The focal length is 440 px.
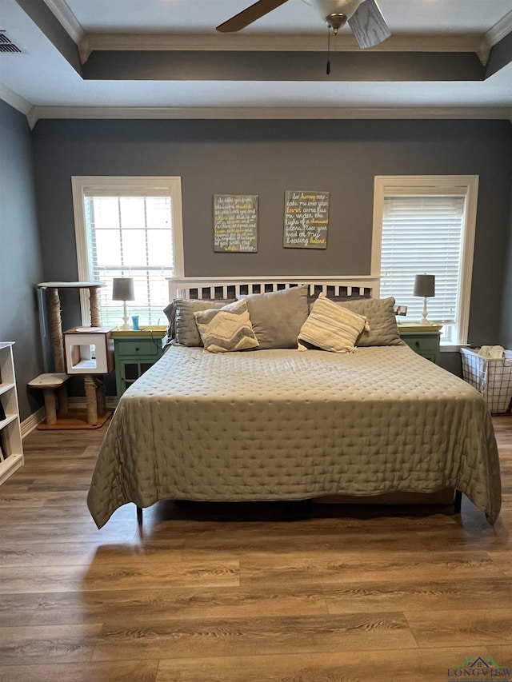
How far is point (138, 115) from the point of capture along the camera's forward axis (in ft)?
12.5

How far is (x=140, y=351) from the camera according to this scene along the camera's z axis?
12.3 feet

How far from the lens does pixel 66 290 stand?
402cm

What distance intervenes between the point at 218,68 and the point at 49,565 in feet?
10.7

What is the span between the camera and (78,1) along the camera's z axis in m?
2.61

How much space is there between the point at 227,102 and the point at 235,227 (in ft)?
3.30

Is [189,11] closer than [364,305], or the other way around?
[189,11]

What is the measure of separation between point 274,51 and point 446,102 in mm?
1582

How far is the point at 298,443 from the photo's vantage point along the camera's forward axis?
217 centimetres

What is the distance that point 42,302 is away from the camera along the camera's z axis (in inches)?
154

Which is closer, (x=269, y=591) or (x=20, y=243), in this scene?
(x=269, y=591)

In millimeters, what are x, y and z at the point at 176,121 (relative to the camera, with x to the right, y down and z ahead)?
(-694, -1919, 3840)

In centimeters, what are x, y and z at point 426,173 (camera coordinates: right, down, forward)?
(155, -152, 400)

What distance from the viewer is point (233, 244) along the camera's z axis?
400 cm

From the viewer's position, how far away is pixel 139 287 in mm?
4109

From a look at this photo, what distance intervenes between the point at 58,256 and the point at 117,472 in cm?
254

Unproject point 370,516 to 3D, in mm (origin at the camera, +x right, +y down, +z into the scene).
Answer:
(622, 953, 2383)

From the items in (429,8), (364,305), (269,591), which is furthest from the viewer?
(364,305)

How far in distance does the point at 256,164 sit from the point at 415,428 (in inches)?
109

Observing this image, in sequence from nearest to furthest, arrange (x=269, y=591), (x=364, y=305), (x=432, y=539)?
1. (x=269, y=591)
2. (x=432, y=539)
3. (x=364, y=305)

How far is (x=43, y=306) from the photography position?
393cm

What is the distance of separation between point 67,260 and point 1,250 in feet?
2.44

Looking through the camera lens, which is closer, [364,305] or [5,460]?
[5,460]
